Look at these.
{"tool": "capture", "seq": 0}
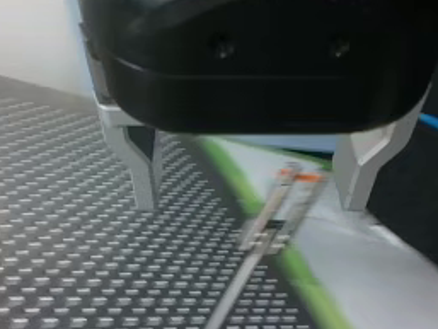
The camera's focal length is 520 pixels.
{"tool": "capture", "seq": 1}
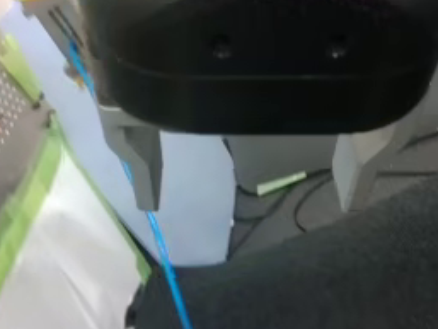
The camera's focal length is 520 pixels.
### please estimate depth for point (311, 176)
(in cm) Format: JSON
{"value_cm": 125.2}

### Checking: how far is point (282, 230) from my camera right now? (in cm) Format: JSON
{"value_cm": 115.0}

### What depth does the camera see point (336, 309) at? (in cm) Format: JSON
{"value_cm": 71.1}

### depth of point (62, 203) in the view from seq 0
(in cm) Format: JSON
{"value_cm": 47.2}

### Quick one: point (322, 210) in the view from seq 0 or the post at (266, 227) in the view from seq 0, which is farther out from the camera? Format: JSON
{"value": "point (322, 210) in the view from seq 0"}

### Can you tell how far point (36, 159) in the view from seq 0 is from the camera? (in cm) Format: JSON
{"value_cm": 52.1}

